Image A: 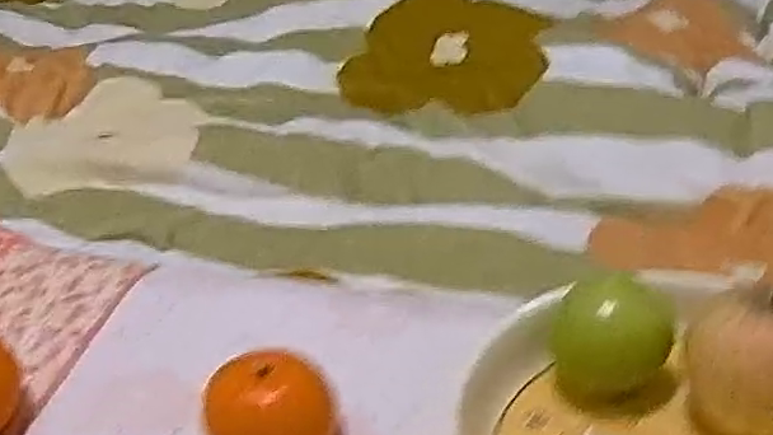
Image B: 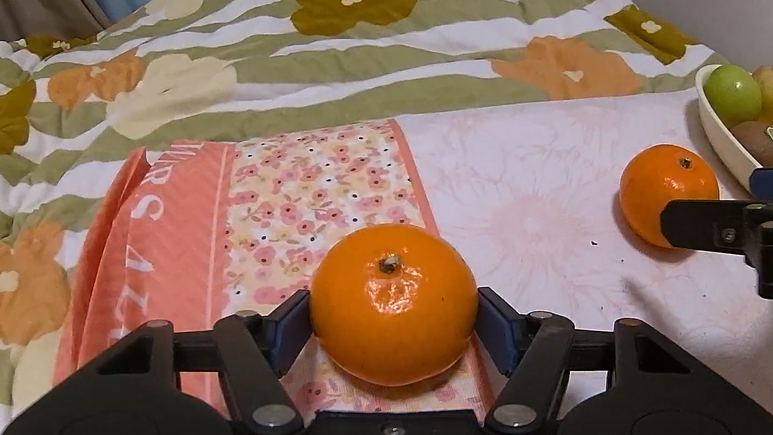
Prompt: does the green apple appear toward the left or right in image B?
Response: right

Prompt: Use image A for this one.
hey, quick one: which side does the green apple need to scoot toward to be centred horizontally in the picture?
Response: left

